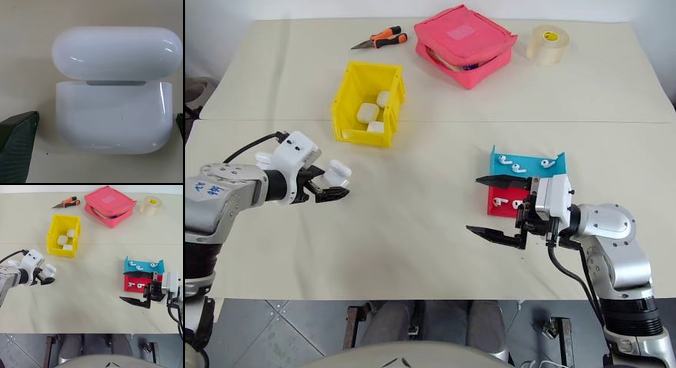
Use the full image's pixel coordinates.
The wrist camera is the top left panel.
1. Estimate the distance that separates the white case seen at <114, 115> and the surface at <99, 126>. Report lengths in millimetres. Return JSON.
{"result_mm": 7}
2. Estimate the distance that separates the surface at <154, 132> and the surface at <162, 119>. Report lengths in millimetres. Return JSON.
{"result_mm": 6}
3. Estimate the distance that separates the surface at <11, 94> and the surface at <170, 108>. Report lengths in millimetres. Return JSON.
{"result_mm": 74}
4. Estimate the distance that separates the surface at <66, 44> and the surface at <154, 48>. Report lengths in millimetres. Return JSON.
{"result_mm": 30}
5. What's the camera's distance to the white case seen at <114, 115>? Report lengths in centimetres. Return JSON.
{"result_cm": 7.9}
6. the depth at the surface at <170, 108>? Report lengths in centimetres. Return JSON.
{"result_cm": 8.3}
